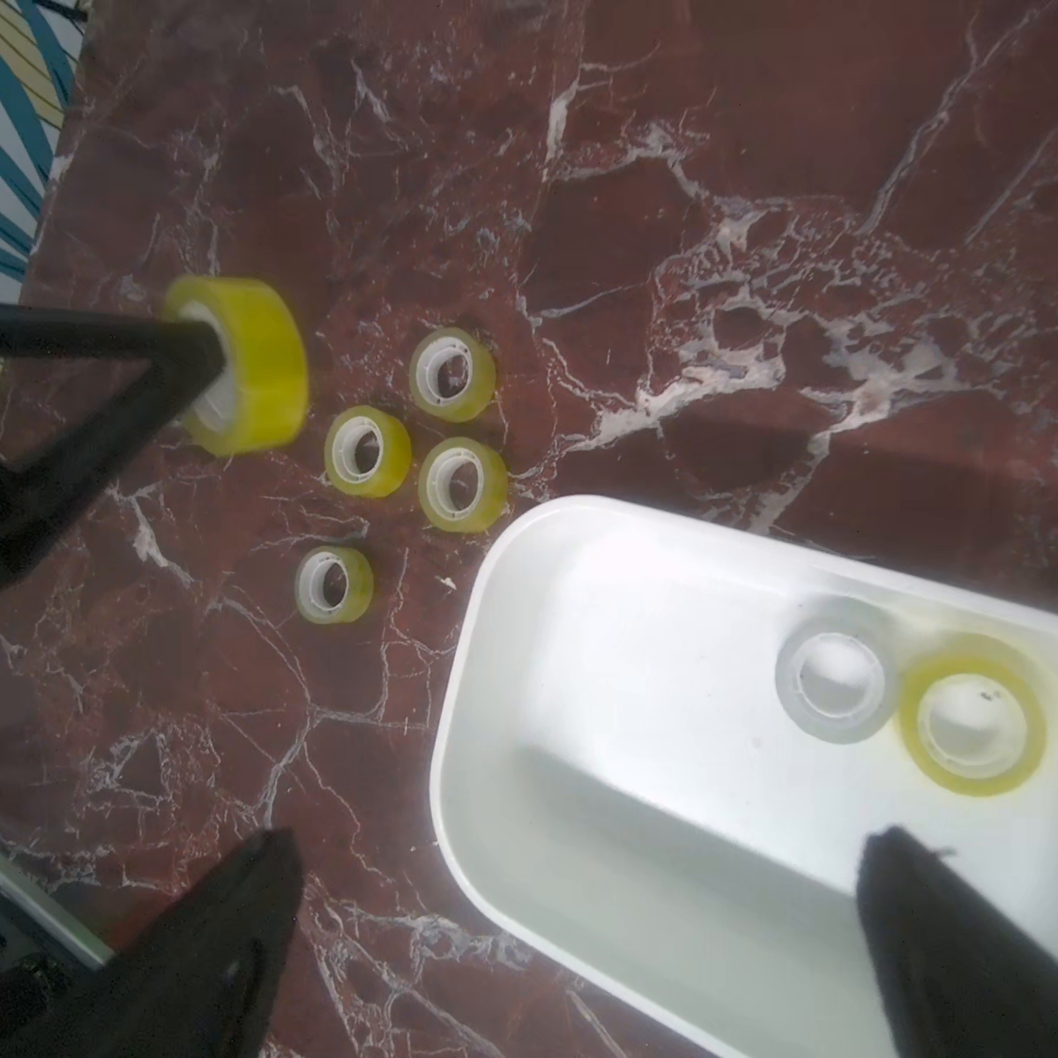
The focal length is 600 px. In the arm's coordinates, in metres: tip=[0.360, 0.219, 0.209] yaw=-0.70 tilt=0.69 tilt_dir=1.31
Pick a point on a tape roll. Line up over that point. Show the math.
Tape roll: at (250, 409)
Where the gripper would land: (713, 702)
Error right in the image ≈ -0.111 m
Error up in the image ≈ 0.090 m
Image right, in the arm's axes = (cos(yaw), sin(yaw)) = (cos(-0.70), sin(-0.70)) = (0.765, -0.644)
Image up, in the arm's axes = (-sin(yaw), cos(yaw)) = (0.644, 0.765)
Move = error right × image right + error up × image up = -0.111 × (0.765, -0.644) + 0.090 × (0.644, 0.765) = (-0.027, 0.140) m
Goal = tip + move = (0.360, 0.219) + (-0.027, 0.140) = (0.333, 0.359) m
Distance to move = √((-0.027)² + 0.140²) = 0.143 m
Already lined up (within 0.02 m)? 0.143 ≥ 0.02, so no
